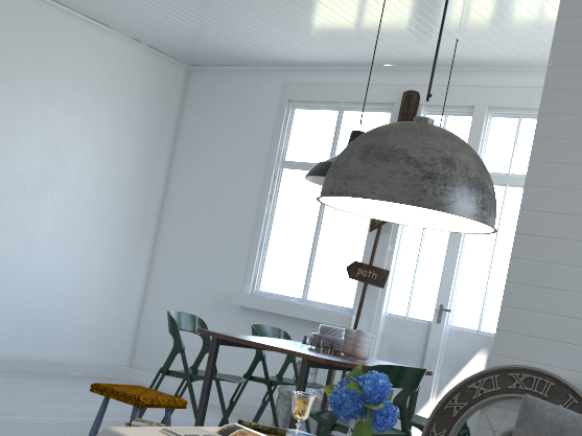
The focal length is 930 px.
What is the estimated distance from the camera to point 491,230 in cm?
310

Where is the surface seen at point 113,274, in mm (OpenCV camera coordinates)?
(-1965, 623, 10152)

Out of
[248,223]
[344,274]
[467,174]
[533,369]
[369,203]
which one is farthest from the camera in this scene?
[248,223]

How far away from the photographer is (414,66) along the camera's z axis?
904 cm

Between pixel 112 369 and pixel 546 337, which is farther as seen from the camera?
pixel 112 369

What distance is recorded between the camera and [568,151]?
5.58 meters

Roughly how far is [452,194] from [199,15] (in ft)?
20.6

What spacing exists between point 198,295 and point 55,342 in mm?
1607

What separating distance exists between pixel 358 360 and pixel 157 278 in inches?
177

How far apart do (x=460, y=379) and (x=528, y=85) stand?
105 inches

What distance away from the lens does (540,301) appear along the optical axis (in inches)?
216

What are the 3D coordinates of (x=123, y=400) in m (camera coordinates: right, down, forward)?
(-0.93, 1.02, 5.07)

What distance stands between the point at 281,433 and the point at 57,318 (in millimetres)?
6563

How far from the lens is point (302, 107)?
981cm

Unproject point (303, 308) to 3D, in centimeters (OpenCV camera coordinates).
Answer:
(12, 89, 907)

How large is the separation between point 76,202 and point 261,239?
77.9 inches

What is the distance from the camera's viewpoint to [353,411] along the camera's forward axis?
2943mm

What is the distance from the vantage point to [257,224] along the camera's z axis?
9790 millimetres

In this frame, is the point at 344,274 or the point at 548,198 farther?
the point at 344,274

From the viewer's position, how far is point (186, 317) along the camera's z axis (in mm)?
7193

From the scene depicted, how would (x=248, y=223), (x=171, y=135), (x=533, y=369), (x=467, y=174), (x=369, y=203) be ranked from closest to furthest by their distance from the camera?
(x=467, y=174) < (x=369, y=203) < (x=533, y=369) < (x=248, y=223) < (x=171, y=135)

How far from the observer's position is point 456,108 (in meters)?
8.74

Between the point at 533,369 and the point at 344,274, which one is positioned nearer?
the point at 533,369
